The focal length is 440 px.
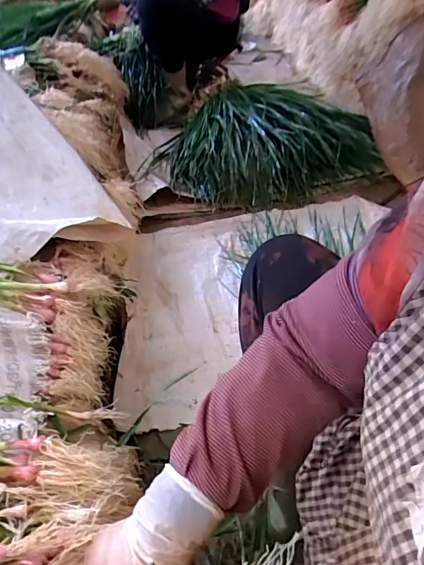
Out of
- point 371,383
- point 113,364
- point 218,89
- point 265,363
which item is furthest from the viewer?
point 218,89

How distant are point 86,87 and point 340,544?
46.88 inches

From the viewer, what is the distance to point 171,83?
1372mm

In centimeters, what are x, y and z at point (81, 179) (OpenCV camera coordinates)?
(-23.5, -18.6, 79.2)

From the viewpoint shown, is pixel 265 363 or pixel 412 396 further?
pixel 265 363

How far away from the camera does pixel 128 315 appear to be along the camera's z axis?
0.860 m

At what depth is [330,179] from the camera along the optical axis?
1.186m

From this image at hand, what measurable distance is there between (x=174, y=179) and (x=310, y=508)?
0.909m

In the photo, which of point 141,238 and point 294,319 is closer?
point 294,319

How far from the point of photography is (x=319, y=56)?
59.53 inches

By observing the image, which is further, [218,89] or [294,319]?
[218,89]

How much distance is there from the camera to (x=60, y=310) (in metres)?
0.617

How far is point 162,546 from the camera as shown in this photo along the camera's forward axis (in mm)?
315

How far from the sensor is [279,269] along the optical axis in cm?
51.5

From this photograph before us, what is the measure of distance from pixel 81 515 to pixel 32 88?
89.1 centimetres

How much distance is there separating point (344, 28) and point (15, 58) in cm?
96.6

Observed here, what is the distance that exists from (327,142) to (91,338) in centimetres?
84.4

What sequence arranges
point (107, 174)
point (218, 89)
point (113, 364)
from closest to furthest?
point (113, 364)
point (107, 174)
point (218, 89)

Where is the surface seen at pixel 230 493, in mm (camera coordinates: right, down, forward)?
(14, 157, 328)

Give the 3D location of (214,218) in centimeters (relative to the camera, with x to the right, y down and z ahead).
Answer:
(0.6, -16.6, 114.0)

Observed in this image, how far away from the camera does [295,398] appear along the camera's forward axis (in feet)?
1.099

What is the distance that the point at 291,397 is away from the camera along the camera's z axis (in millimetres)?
335

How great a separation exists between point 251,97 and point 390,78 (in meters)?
0.356
